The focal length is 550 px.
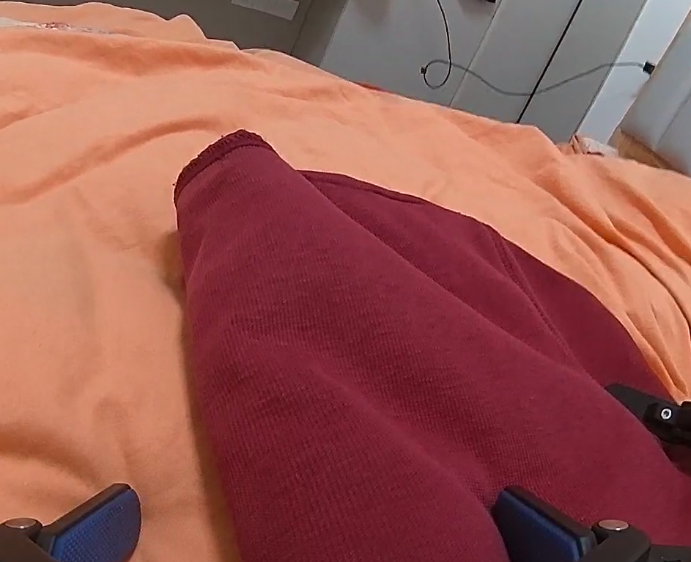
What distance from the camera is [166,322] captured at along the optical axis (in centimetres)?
19.2

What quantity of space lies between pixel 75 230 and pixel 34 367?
0.282ft

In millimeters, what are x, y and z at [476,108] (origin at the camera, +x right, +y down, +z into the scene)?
(463, -623, 1864)

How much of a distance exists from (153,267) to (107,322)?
0.141 ft

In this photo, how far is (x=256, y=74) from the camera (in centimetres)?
51.1

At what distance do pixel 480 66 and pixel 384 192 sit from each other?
172.9cm

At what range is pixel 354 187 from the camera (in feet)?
0.864

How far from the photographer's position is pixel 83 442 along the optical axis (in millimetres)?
134

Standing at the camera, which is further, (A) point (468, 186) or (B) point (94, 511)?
(A) point (468, 186)

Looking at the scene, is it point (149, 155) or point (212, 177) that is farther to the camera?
point (149, 155)

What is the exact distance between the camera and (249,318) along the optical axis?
0.166 m

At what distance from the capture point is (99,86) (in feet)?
1.176

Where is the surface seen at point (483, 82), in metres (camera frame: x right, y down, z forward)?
(0.483, -0.707, 1.815)

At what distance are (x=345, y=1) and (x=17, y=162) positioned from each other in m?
1.598

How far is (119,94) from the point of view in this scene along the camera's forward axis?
352mm

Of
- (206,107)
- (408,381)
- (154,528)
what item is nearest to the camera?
(154,528)

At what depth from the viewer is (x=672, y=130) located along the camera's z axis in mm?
1276

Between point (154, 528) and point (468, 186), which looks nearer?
point (154, 528)

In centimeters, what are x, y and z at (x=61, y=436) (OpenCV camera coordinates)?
(-7.7, 4.0, 13.1)

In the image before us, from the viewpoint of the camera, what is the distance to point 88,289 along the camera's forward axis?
18.7 centimetres

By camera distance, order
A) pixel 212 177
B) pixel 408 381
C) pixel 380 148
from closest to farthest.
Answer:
pixel 408 381 → pixel 212 177 → pixel 380 148

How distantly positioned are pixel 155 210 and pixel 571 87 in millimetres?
1996

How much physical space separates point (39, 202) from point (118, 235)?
44mm
